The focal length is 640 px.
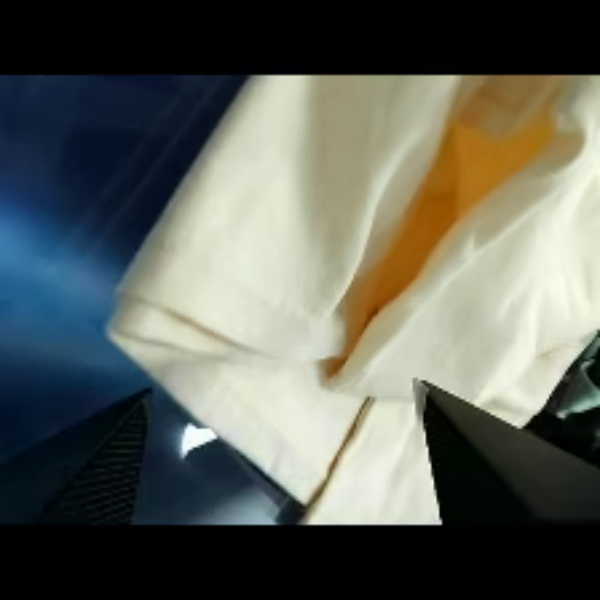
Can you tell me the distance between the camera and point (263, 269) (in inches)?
8.11

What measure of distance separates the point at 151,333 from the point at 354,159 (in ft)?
0.31

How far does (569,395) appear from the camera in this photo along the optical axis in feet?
2.72

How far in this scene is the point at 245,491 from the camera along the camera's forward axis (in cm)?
27.7

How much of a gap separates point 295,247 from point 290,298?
1.7 centimetres

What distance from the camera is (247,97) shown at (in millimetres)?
182

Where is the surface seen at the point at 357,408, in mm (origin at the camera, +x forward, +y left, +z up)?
(284, -34, -43)

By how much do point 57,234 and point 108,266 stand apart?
0.78 inches

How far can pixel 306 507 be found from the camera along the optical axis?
0.28 meters

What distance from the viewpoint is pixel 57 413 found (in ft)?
0.63

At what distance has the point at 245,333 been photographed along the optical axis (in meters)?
0.20

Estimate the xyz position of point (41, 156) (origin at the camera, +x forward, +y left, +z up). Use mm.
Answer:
(156, 58, 37)

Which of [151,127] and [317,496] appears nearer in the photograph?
[151,127]

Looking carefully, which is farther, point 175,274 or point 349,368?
point 349,368

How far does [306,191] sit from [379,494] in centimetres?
18.8

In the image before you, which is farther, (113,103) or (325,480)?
(325,480)

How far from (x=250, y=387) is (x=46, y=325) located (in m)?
0.07

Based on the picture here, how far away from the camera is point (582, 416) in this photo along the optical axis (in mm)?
840

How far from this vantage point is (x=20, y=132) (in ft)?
0.49

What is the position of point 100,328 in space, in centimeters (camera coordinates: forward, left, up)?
(19.0, 5.3, -0.5)

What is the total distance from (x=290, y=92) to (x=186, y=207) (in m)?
0.05
